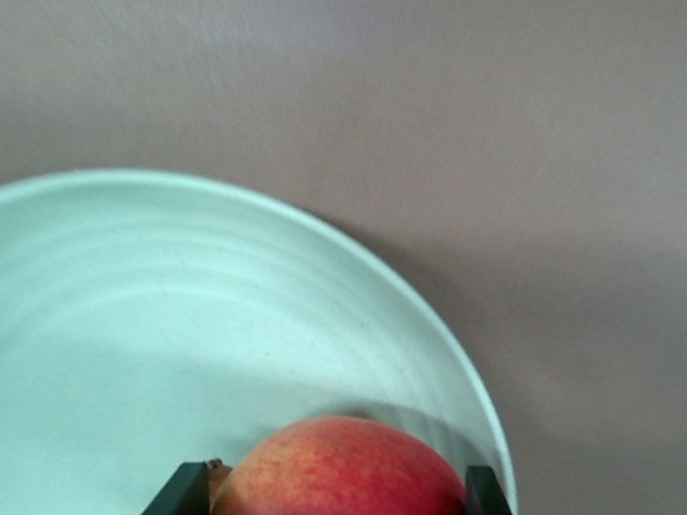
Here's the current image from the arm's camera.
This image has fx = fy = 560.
camera to point x=413, y=227 distance pls
I need it in cm. 17.9
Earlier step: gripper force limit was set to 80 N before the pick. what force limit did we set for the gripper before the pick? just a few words 80 N
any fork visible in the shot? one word No
How far does the green plate at x=130, y=342 sit from point x=194, y=290, in cm? 2.8
Where along the depth axis is point x=642, y=25, counting from the camera, in cm? 16.6
Let me know the depth of the green plate at x=130, y=342. I need it in cm. 18.3
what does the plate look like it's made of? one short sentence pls It looks like matte plastic or a similar molded material.
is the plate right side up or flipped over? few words right side up
